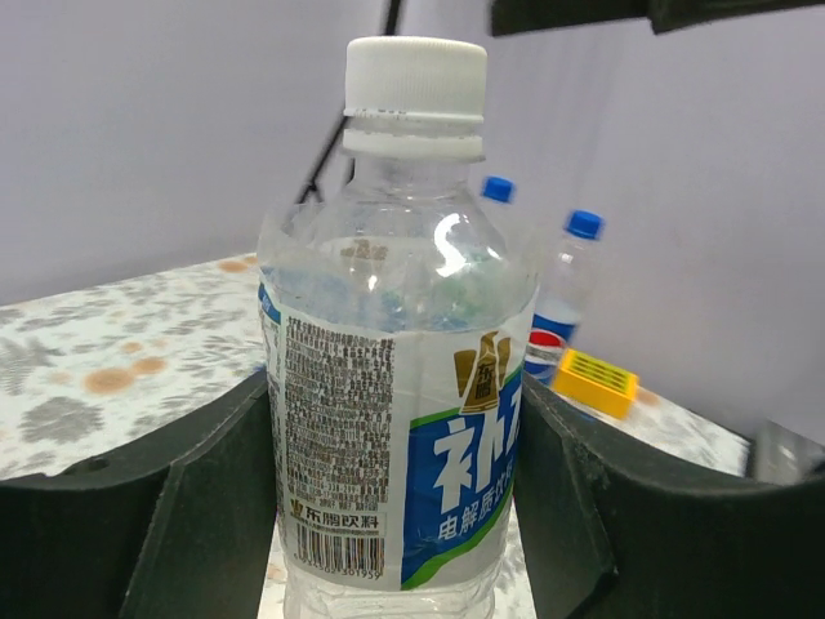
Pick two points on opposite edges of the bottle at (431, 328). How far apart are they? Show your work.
True size ≈ 5.6 cm
Edges: (263, 328), (529, 328)
Size in pixels = 529 - 263 = 266 px
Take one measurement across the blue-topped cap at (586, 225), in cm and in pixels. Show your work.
True size ≈ 2.9 cm
Edges: (569, 219), (600, 230)
Size in pixels = √((600 - 569)² + (230 - 219)²) = 33 px
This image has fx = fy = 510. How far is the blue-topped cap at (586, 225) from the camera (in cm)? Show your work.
Distance from the camera = focal length · true size / size in pixels = 510 · 2.9 / 33 = 44.8 cm
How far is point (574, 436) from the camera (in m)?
0.091
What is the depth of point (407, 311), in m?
0.091
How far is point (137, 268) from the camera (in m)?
0.671
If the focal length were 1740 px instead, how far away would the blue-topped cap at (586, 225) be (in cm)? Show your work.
Distance from the camera = focal length · true size / size in pixels = 1740 · 2.9 / 33 = 152.9 cm
